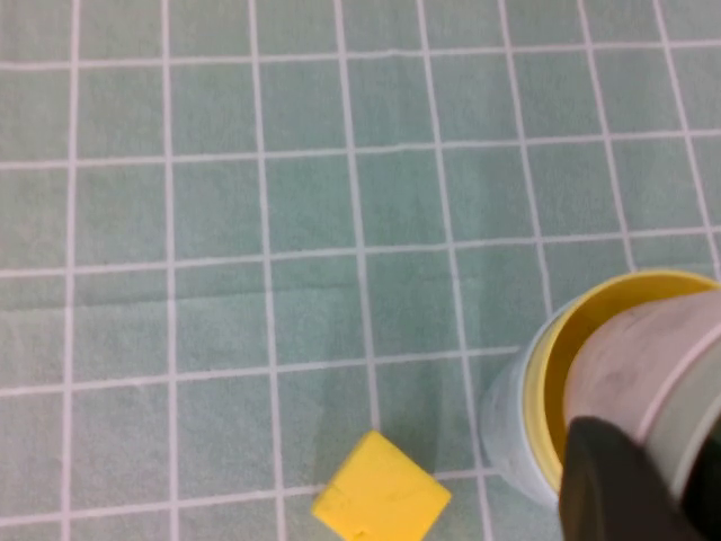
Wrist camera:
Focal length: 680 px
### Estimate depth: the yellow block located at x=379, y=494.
25.9 cm.

